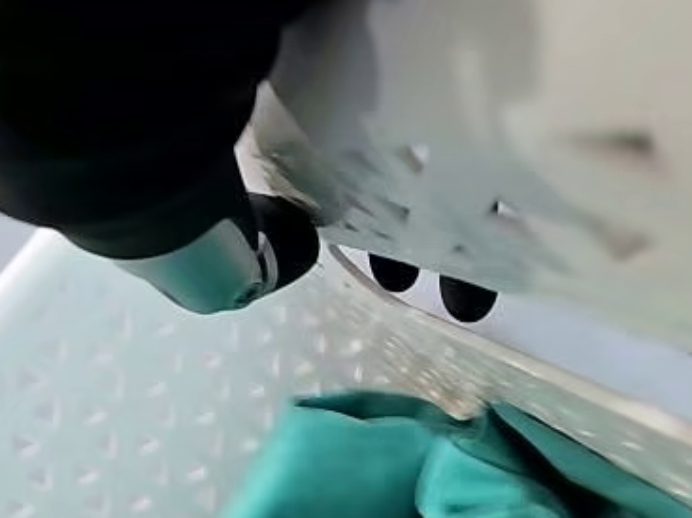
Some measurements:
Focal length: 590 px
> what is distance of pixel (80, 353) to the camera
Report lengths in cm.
17 cm
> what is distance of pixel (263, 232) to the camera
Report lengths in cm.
10 cm
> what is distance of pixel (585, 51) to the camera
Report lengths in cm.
5 cm
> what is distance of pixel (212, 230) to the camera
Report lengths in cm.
9 cm
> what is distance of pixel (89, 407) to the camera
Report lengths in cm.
17 cm
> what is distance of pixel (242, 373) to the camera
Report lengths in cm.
18 cm
